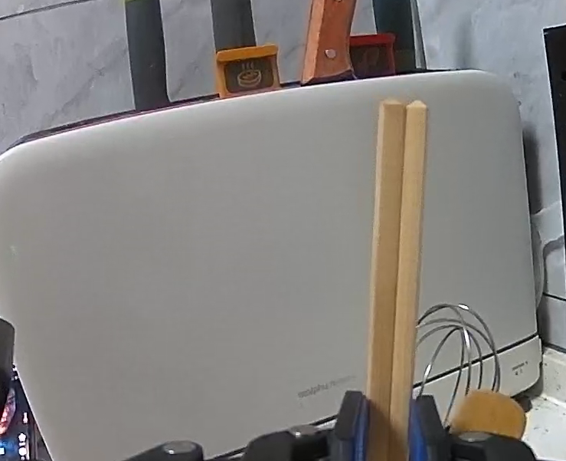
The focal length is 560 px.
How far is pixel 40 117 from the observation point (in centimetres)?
42.2

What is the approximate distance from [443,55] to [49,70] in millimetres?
343

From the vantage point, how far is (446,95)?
1.209 feet

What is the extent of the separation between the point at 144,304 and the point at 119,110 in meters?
0.193

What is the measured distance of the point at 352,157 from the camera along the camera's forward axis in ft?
1.150

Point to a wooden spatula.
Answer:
(485, 415)

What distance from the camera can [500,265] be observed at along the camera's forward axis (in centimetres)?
40.5

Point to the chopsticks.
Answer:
(397,254)

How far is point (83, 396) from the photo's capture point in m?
0.312

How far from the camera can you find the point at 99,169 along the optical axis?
0.301 m

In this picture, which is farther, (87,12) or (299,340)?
(87,12)

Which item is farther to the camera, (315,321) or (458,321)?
(458,321)

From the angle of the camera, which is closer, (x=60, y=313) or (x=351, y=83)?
(x=60, y=313)

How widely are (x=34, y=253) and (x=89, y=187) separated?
47 mm

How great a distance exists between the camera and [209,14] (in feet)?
1.494

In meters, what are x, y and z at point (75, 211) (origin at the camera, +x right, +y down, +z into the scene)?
(-0.114, -0.012, 0.299)

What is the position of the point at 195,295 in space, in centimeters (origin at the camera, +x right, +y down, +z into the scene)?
(-5.1, 3.7, 32.7)

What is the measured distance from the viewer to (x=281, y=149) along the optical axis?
0.335m

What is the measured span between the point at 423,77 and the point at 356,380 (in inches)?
8.12
